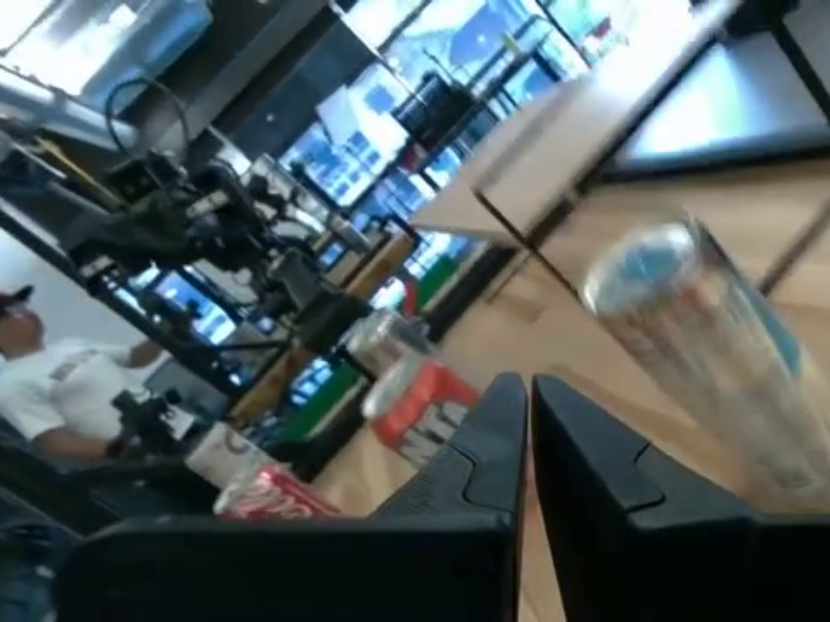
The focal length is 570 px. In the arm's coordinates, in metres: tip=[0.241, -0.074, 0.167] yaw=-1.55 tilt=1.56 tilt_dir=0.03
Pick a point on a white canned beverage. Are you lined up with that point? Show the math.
White canned beverage: pixel (670, 296)
Spot straight below the gripper: below the image
Offset right in the image ≈ 0.032 m
Offset up in the image ≈ 0.081 m
Image right, in the arm's axes = (cos(yaw), sin(yaw)) = (cos(-1.55), sin(-1.55)) = (0.021, -1.000)
Image up, in the arm's axes = (-sin(yaw), cos(yaw)) = (1.000, 0.021)
Move = offset right · image right + offset up · image up = 0.032 · (0.021, -1.000) + 0.081 · (1.000, 0.021) = (0.082, -0.030) m
Target = tip + move = (0.241, -0.074) + (0.082, -0.030) = (0.323, -0.104) m
Distance to move = √(0.082² + (-0.030)²) = 0.087 m
Lined up (within 0.02 m)? 0.087 ≥ 0.02, so no
